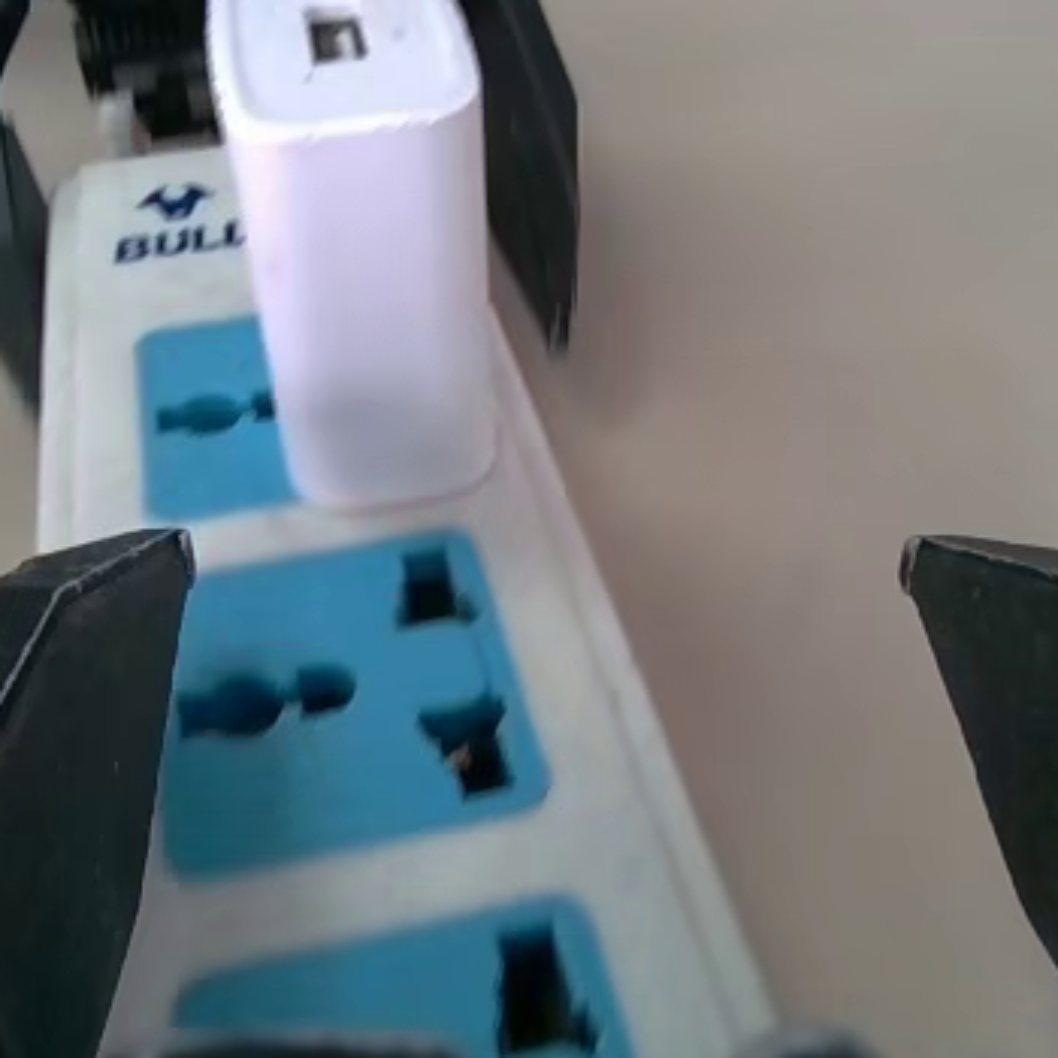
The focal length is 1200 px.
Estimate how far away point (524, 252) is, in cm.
20.3
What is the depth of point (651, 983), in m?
0.10
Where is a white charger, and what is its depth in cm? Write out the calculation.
Location: (343, 71)
Edges: (249, 242), (484, 199)
Apparent size = √((484 - 249)² + (242 - 199)²) = 239 px
True size ≈ 2.5 cm
Depth = focal length × true size / apparent size = 1200 × 2.5 / 239 = 12.6 cm
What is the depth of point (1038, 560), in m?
0.09
